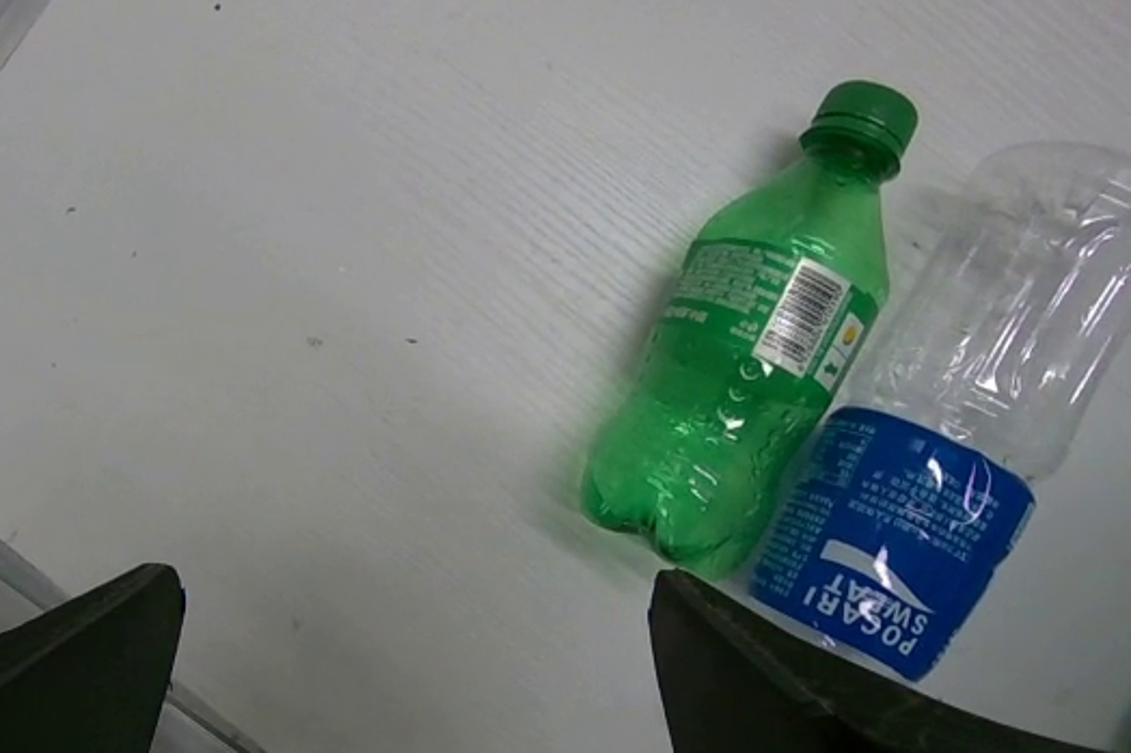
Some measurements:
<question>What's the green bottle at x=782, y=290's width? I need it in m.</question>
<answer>0.056 meters</answer>
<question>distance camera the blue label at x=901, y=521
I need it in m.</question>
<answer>0.248 meters</answer>
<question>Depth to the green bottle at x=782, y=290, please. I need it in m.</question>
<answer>0.241 meters</answer>
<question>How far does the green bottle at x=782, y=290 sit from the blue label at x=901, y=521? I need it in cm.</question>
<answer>7.7 centimeters</answer>
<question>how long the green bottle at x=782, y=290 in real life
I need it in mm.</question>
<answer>154 millimeters</answer>
